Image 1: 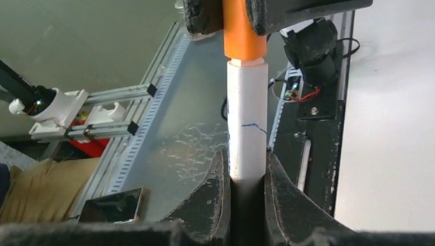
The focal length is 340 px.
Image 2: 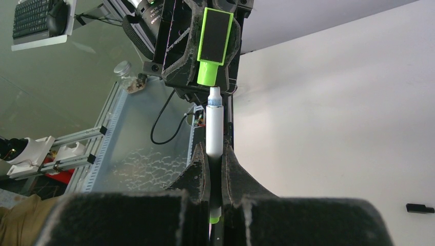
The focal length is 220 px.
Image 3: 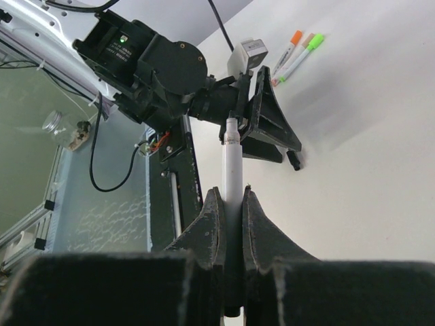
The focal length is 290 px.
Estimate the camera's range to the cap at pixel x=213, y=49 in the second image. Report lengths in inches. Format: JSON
{"answer_in": 4.1}
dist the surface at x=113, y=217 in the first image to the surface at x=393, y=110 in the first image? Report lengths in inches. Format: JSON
{"answer_in": 22.3}
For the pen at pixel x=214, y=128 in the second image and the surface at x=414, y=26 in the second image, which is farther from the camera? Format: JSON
{"answer": "surface at x=414, y=26 in the second image"}
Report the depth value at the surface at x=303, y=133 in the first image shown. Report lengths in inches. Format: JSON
{"answer_in": 23.0}
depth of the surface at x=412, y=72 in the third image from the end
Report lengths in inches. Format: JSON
{"answer_in": 21.5}
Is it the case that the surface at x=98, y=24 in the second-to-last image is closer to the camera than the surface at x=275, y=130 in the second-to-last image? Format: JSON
{"answer": false}
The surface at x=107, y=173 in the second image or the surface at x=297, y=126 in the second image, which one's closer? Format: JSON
{"answer": "surface at x=297, y=126 in the second image"}
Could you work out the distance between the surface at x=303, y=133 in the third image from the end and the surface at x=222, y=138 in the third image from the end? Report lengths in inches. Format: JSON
{"answer_in": 6.8}
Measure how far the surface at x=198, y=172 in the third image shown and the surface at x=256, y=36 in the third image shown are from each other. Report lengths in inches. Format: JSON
{"answer_in": 13.3}
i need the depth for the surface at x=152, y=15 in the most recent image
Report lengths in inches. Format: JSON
{"answer_in": 31.6}
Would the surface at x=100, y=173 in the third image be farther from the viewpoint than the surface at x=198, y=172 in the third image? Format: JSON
{"answer": true}
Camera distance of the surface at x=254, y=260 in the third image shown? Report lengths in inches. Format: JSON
{"answer_in": 2.7}
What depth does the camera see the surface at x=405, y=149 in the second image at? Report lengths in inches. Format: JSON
{"answer_in": 16.7}
